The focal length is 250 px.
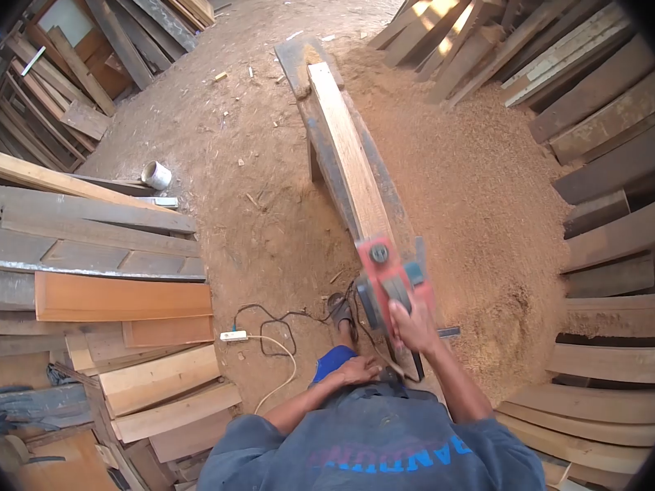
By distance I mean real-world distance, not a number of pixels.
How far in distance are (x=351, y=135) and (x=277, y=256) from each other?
0.947 meters

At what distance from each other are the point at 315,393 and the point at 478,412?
34.6 cm

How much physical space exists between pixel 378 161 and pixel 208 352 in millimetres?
1326

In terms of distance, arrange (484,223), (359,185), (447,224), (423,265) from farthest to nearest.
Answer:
(447,224) → (484,223) → (423,265) → (359,185)

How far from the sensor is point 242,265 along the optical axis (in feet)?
4.629

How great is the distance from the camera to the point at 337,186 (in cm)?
73.9

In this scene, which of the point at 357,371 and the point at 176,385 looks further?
the point at 176,385

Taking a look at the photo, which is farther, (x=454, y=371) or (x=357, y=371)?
(x=357, y=371)

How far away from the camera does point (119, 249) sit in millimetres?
838

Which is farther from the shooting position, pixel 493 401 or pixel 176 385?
pixel 176 385

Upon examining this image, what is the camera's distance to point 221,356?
4.314ft

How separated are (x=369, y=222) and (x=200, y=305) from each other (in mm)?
1182

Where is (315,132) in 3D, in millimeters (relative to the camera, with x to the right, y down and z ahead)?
(-36, -371, 770)

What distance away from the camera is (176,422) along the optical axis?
78.0 centimetres

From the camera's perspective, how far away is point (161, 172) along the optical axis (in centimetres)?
146.9

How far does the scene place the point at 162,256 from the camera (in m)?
1.144

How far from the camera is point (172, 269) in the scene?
1170 mm

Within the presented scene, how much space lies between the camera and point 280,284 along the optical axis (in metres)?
1.412

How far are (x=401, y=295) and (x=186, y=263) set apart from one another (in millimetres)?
1271

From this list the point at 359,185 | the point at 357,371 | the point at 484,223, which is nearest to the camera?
the point at 357,371

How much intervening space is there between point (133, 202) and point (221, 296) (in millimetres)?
774

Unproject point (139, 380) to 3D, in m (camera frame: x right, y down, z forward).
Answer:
(-0.846, 0.613, 0.781)

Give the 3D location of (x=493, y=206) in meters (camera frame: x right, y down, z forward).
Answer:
(0.634, -0.150, 0.807)
